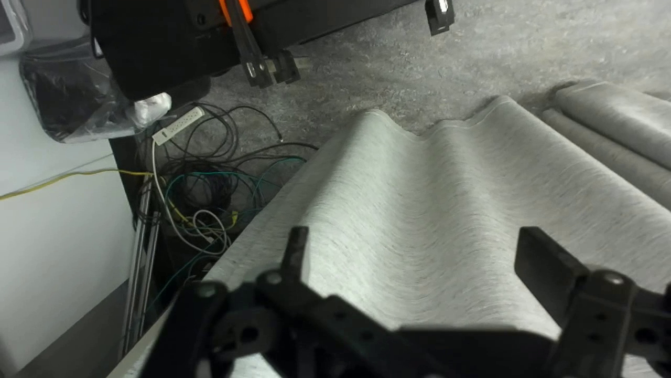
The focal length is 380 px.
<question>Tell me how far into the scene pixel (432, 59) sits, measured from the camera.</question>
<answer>Approximately 1445 mm</answer>
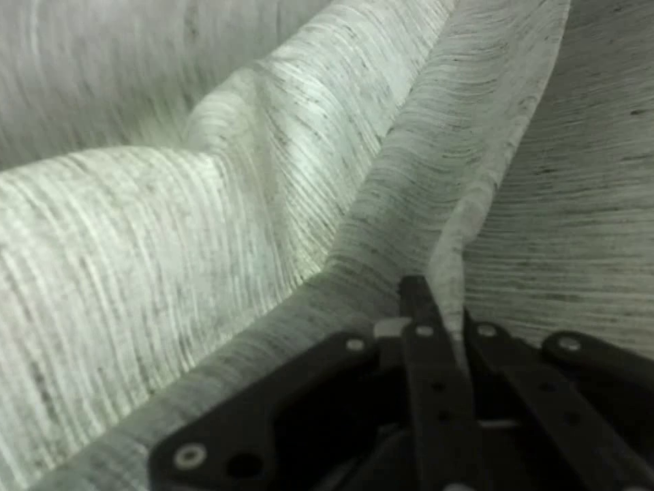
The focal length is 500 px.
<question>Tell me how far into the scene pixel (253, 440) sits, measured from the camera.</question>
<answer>Approximately 91 mm</answer>
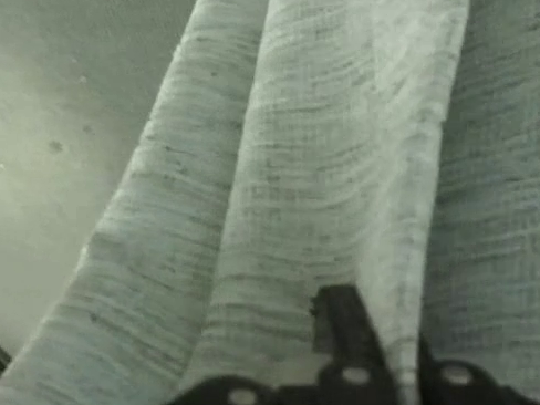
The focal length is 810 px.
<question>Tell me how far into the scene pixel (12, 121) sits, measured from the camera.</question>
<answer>Approximately 2338 mm</answer>
